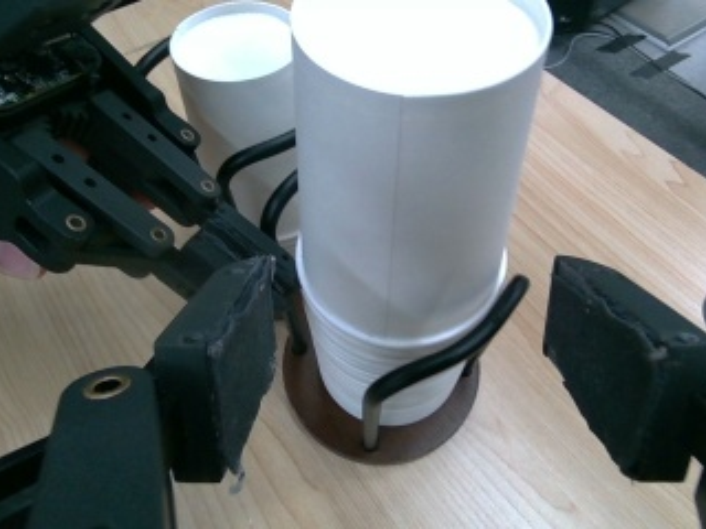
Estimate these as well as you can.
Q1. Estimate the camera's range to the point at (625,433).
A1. Around 7.4 centimetres

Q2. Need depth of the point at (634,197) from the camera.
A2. Around 33.1 centimetres

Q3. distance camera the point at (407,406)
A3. Around 22.4 centimetres

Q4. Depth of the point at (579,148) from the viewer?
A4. Around 35.7 centimetres

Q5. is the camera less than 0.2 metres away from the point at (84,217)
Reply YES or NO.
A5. YES

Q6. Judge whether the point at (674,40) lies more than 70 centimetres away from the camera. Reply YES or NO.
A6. YES

